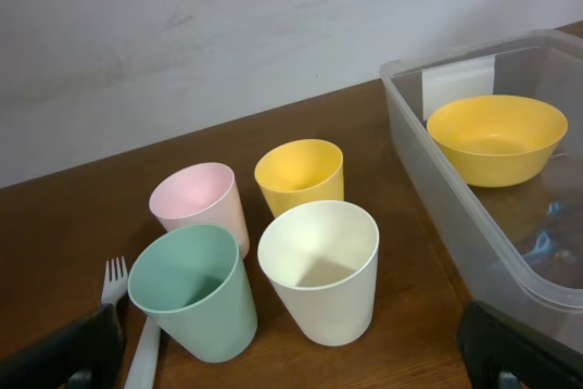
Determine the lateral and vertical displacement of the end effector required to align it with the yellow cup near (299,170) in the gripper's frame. Right by 0.4 centimeters, then down by 5.3 centimeters
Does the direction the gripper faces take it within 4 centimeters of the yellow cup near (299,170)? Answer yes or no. No
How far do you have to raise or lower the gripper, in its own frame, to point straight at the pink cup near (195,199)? Down by 8.0 centimeters
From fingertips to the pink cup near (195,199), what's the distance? ~26.5 centimeters
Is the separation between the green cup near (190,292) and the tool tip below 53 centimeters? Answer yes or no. Yes
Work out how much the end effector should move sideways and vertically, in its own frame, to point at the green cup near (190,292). Left by 8.6 centimeters, then down by 12.7 centimeters
